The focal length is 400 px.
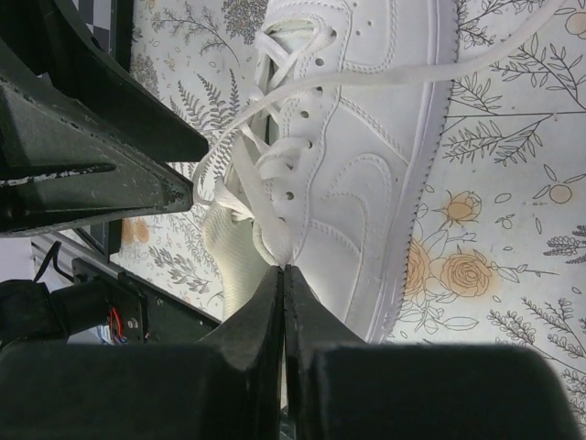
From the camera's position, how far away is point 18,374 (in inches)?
1.27

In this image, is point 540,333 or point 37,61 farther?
point 540,333

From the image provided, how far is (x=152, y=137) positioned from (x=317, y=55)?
100mm

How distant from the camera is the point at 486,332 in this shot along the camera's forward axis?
0.228 meters

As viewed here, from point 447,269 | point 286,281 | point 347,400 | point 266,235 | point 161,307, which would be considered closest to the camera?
point 347,400

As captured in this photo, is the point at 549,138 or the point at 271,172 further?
the point at 549,138

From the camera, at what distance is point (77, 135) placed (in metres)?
0.155

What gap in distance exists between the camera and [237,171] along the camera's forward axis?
6.34 inches

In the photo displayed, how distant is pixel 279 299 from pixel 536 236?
16.1 cm

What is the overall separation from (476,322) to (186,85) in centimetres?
30.5

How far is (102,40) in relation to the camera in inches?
15.90

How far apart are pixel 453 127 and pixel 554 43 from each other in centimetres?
5.7

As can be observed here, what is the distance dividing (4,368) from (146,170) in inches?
5.57

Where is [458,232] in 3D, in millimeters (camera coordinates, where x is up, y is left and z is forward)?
(-7, -95, 229)

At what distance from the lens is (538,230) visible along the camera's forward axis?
8.00 inches

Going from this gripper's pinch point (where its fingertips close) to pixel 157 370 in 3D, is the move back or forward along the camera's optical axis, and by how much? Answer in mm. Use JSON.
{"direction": "back", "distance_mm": 117}

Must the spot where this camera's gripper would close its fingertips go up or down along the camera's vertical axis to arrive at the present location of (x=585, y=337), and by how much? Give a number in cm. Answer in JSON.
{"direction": "down", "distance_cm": 3.9}

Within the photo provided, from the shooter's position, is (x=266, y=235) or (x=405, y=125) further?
(x=405, y=125)

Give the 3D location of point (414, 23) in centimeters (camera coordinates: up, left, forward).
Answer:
(9.0, -5.6, 18.3)

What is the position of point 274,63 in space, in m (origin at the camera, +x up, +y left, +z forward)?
(0.075, 0.009, 0.192)

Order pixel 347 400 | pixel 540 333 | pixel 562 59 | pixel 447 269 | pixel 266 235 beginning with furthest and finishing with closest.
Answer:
pixel 447 269, pixel 540 333, pixel 562 59, pixel 266 235, pixel 347 400

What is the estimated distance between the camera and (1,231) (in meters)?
0.156

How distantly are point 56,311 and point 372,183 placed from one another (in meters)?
0.444

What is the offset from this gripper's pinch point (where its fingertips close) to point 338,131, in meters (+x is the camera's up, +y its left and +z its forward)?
(0.061, -0.024, 0.034)

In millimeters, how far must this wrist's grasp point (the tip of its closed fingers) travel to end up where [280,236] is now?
15

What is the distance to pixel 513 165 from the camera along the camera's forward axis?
0.205m

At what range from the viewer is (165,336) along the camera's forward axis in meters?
0.464
